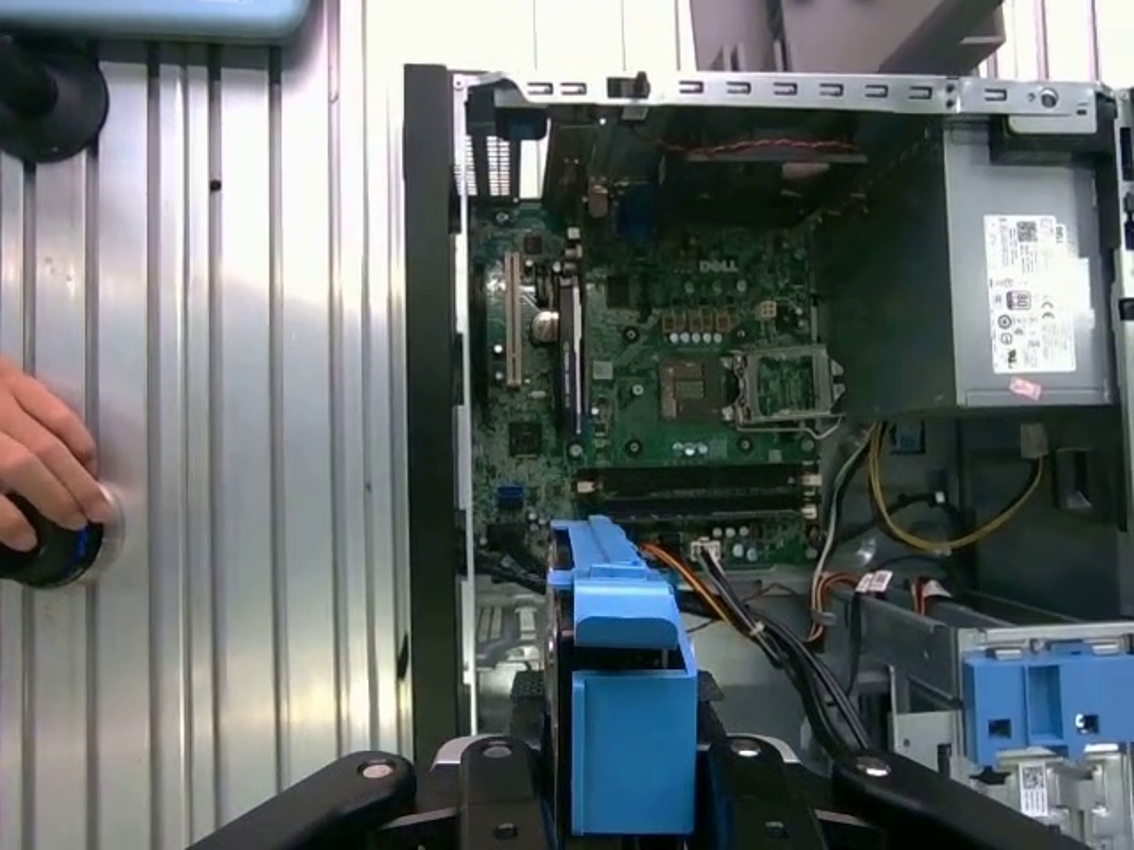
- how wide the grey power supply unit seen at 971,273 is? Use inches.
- Approximately 6.2 inches
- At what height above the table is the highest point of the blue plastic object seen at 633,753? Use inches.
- Approximately 14.5 inches
